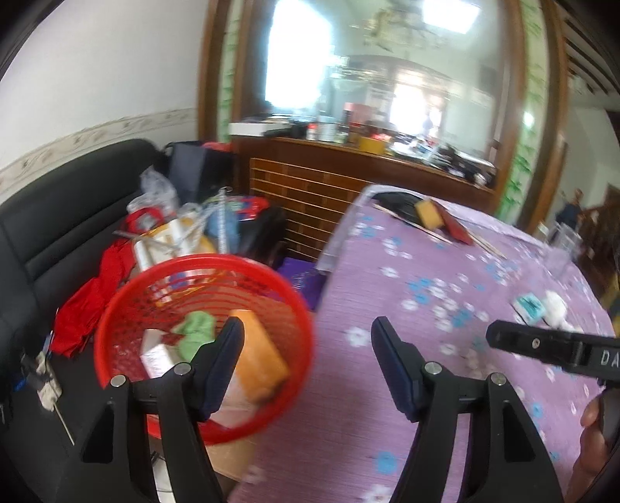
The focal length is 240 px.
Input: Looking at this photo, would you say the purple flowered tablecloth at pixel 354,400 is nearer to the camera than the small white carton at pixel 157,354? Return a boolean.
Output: True
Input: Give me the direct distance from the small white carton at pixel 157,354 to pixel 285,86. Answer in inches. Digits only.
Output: 49.3
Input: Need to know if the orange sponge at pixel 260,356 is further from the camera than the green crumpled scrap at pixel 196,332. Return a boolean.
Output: False
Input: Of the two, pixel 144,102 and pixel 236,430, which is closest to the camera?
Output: pixel 236,430
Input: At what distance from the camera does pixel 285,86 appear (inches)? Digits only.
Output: 38.7
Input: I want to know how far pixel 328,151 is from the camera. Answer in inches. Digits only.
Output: 34.1
